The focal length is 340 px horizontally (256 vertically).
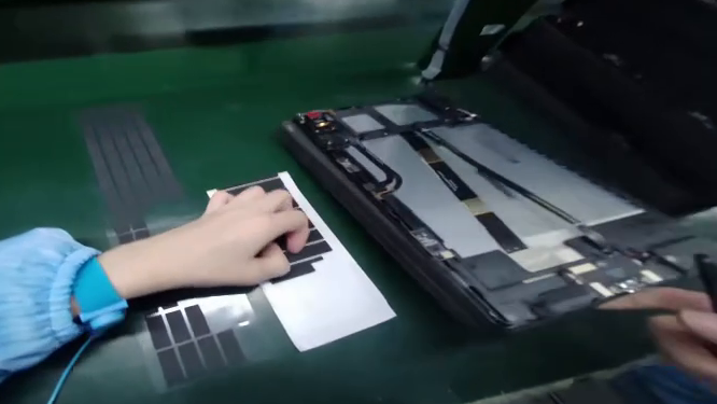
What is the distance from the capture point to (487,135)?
326mm

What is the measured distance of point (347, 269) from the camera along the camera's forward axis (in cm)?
25.0

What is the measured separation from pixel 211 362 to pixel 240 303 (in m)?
0.05

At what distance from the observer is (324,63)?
42.08 inches

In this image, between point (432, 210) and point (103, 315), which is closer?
point (103, 315)

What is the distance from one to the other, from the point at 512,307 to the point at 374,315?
0.252 ft

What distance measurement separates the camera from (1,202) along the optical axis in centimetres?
18.1

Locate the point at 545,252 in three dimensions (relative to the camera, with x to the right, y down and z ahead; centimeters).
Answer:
(9.5, 3.7, 23.7)

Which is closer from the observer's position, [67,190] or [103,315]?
[103,315]

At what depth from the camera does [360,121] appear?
1.029ft

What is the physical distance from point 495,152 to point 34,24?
1.12 m

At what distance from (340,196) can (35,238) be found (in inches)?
8.11

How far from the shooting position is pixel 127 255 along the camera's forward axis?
154mm

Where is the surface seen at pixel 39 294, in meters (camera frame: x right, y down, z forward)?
(-0.147, 0.060, 0.118)

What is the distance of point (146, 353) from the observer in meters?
0.17

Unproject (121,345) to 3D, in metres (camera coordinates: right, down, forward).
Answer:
(-0.138, 0.117, 0.167)

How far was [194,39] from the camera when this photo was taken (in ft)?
2.91

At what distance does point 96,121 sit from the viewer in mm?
258

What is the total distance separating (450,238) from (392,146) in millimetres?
110

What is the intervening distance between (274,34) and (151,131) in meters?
0.90
